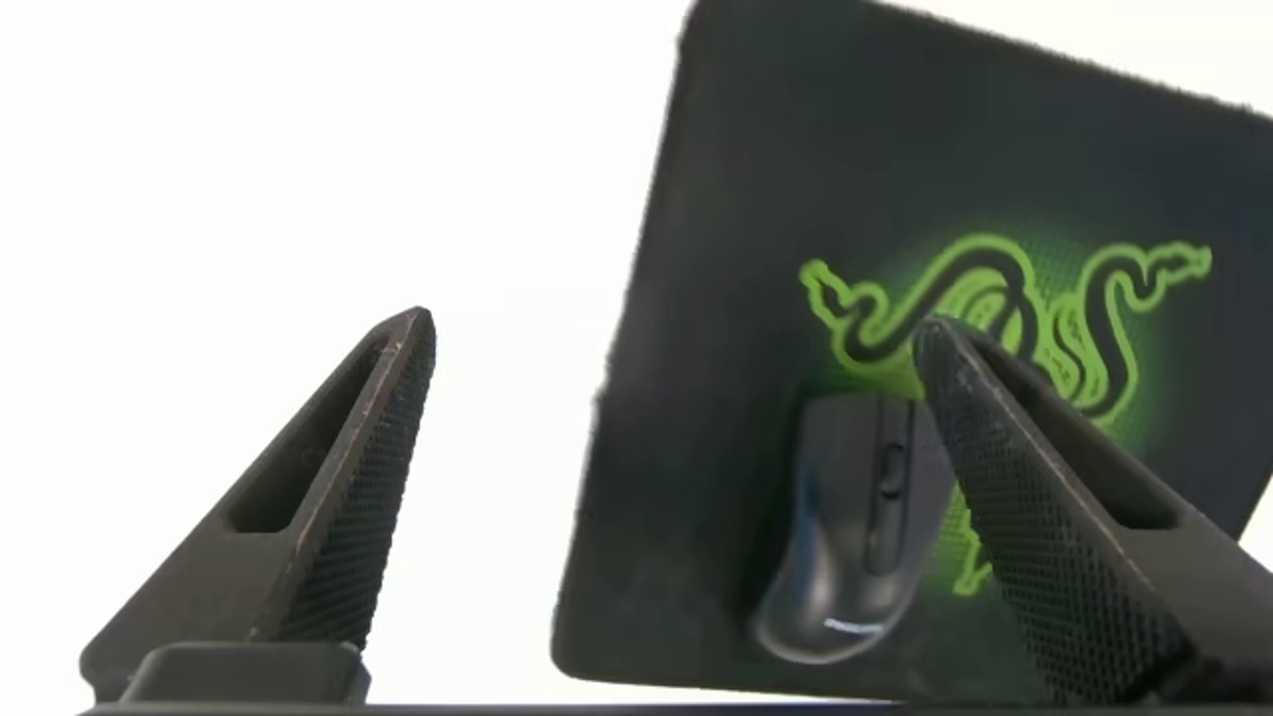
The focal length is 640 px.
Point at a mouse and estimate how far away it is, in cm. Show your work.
Location: (856, 528)
Opposite edges: (793, 516), (930, 550)
Apparent size = √((930 − 793)² + (550 − 516)²) = 141 px
Actual size ≈ 4.7 cm
Distance from the camera = focal length × actual size / apparent size = 640 × 4.7 / 141 = 21.3 cm
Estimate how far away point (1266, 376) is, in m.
0.247
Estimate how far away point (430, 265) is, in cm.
19.6
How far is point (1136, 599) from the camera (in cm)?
6.9
